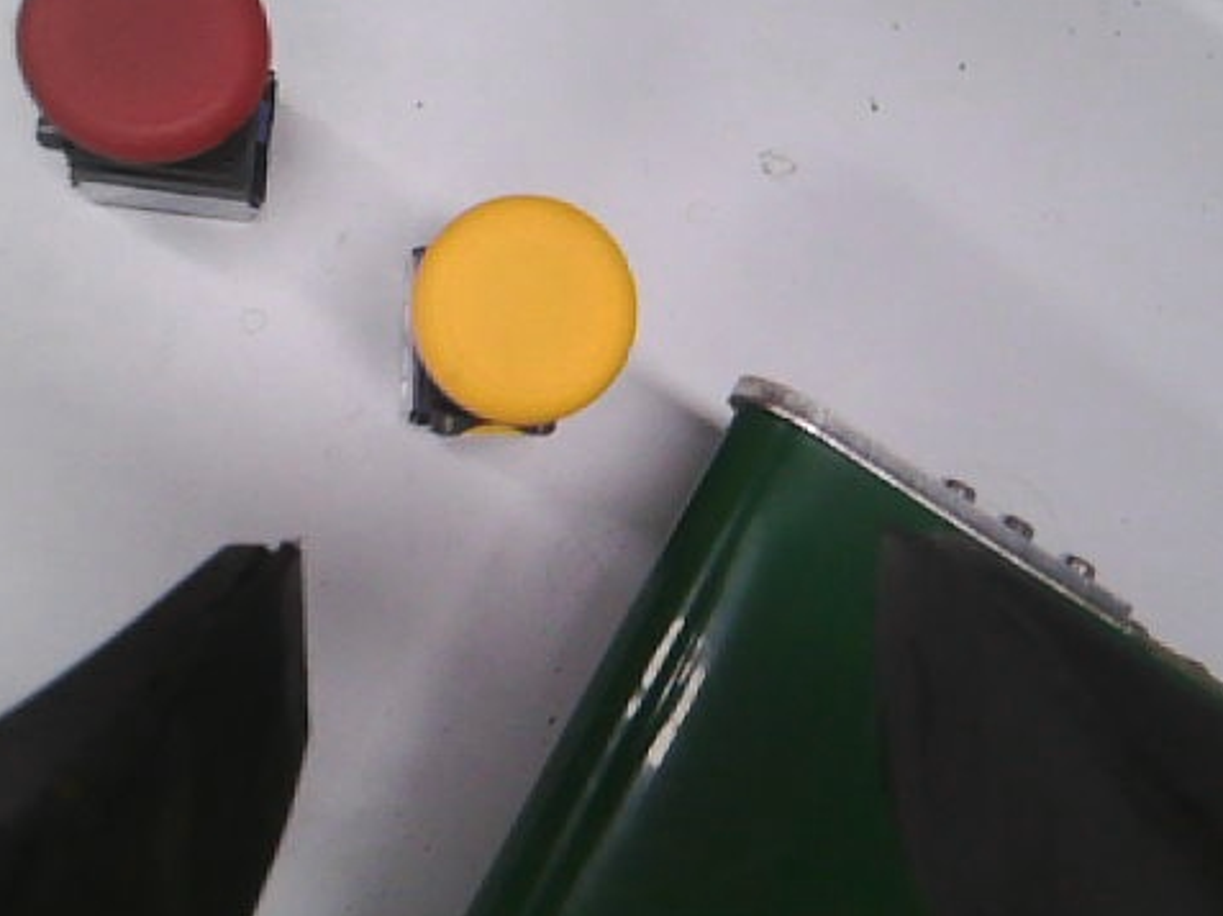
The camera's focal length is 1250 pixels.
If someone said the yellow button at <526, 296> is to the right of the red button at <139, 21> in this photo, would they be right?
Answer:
Yes
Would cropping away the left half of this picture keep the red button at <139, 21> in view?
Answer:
No
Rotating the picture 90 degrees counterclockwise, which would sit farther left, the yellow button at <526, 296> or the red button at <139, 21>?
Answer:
The red button
